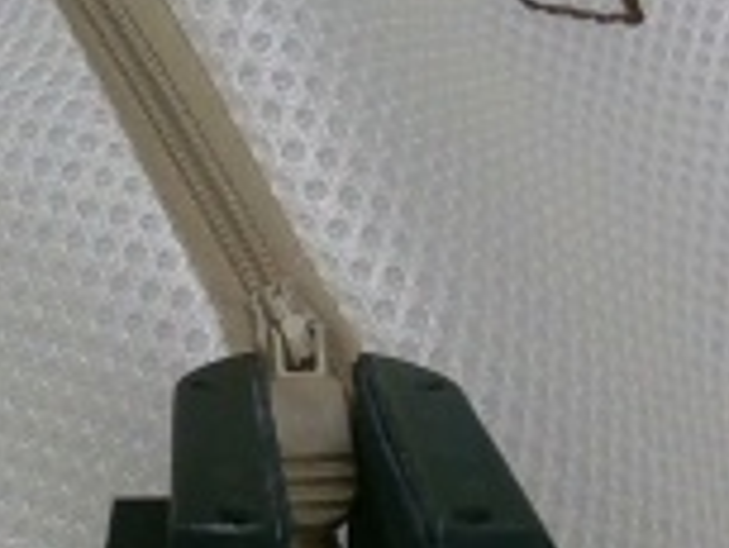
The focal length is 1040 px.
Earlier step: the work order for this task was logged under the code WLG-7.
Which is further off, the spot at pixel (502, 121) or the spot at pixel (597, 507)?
spot at pixel (502, 121)

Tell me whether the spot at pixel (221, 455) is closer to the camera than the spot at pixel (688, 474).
Yes

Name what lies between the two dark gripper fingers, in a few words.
The beige zipper pull tab

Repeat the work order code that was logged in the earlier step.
The work order code logged earlier was WLG-7.

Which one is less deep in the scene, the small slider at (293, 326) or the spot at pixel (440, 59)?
small slider at (293, 326)

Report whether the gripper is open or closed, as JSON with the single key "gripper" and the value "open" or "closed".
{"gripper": "closed"}

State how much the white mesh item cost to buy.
I can't tell its price from the photo.

